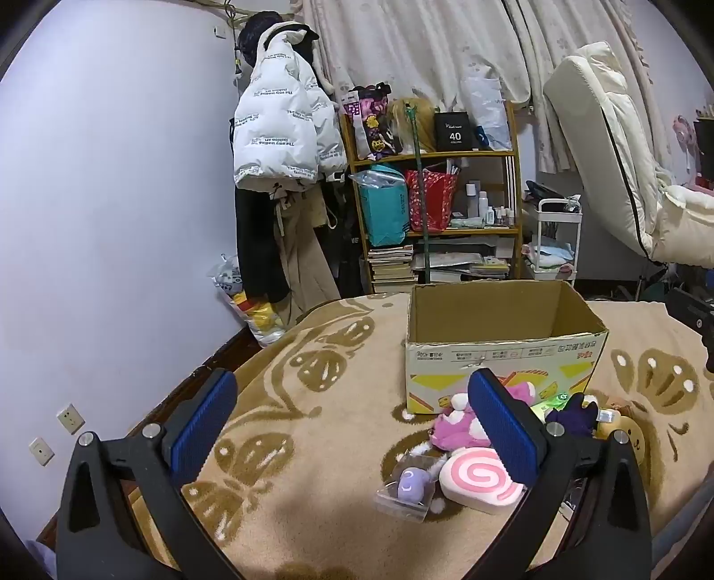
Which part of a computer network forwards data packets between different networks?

A router

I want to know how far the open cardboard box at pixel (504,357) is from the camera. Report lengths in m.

Approx. 0.24 meters.

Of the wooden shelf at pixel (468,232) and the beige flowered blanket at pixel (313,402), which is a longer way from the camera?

The wooden shelf.

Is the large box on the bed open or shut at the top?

Open

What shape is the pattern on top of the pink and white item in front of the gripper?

A spiral

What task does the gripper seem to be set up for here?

Putting soft toys into a container

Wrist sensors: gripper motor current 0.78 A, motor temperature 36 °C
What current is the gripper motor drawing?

The gripper motor is drawing 0.78 A.

